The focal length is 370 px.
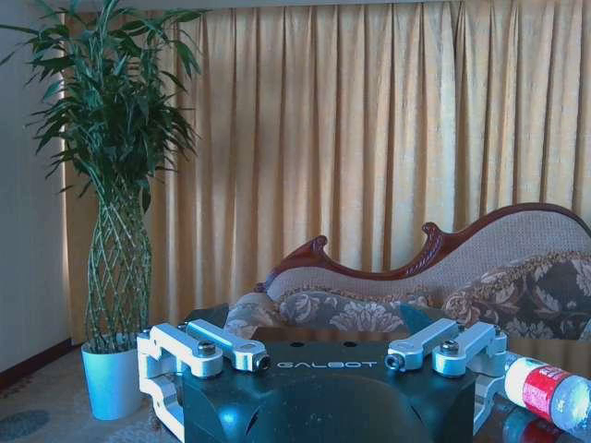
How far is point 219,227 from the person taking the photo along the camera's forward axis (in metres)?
2.490

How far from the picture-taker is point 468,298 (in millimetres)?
1563

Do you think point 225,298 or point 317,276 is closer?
point 317,276

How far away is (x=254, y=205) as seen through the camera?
246.7 cm

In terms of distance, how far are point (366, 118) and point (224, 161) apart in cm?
97.8

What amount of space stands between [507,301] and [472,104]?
1.358 meters

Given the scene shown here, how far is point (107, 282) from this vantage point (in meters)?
1.801

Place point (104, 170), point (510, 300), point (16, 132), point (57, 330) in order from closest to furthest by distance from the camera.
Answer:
point (510, 300), point (104, 170), point (16, 132), point (57, 330)

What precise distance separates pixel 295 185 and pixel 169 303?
3.887ft

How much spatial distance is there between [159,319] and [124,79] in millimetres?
1547

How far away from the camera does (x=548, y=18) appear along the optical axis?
2.256m

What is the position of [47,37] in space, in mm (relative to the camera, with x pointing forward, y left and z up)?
(1790, 1238, 942)

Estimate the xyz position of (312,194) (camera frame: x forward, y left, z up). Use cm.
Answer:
(241.8, -10.5, 21.6)

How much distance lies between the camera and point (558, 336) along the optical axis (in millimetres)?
1464

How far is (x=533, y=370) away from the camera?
16.99 inches

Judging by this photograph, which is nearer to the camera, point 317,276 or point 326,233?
point 317,276

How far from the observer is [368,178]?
2.375 m

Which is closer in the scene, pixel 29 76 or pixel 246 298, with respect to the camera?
pixel 246 298

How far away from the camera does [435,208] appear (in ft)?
7.595

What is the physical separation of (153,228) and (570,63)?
289.8cm

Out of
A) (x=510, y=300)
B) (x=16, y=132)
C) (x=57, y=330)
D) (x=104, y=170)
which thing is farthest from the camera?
(x=57, y=330)

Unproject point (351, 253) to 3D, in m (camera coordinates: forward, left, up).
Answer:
(2.403, -0.360, -0.176)

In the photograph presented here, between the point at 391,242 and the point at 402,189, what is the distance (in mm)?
350
